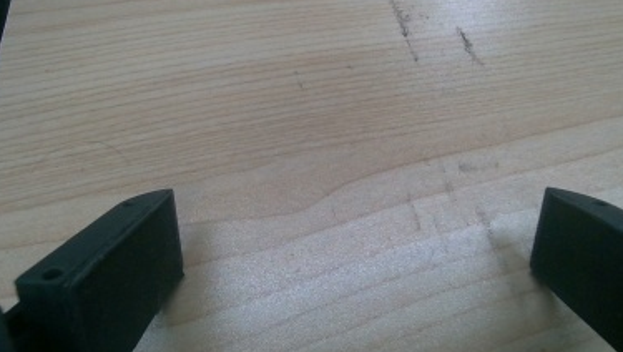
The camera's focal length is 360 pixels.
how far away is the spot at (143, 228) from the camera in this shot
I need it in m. 0.070 m from the camera.
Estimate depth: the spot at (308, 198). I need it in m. About 0.106 m from the camera.
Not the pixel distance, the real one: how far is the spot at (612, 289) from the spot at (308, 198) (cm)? Best guess: 7.1 cm.
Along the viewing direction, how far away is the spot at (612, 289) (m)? Its depth is about 0.065 m.
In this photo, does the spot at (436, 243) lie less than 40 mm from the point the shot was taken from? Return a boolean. False
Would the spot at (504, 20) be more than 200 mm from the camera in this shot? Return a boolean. False
